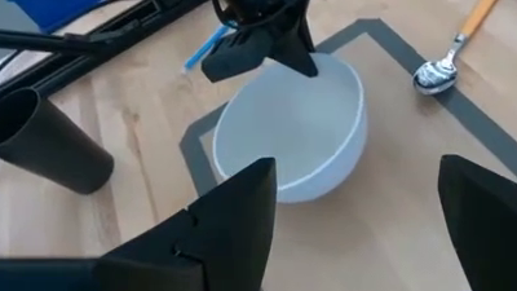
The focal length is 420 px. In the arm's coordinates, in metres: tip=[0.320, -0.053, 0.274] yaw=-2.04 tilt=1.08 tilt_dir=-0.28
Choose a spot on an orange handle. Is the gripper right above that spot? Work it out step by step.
Orange handle: pixel (482, 9)
Spot straight below the gripper: below the image
Offset right in the image ≈ 0.102 m
Offset up in the image ≈ 0.341 m
Image right, in the arm's axes = (cos(yaw), sin(yaw)) = (cos(-2.04), sin(-2.04)) = (-0.452, -0.892)
Image up, in the arm's axes = (-sin(yaw), cos(yaw)) = (0.892, -0.452)
Move = offset right · image right + offset up · image up = 0.102 · (-0.452, -0.892) + 0.341 · (0.892, -0.452) = (0.258, -0.245) m
New position = tip + move = (0.320, -0.053) + (0.258, -0.245) = (0.578, -0.298) m
Distance to move = √(0.258² + (-0.245)²) = 0.356 m
Lined up (within 0.02 m)? 0.356 ≥ 0.02, so no
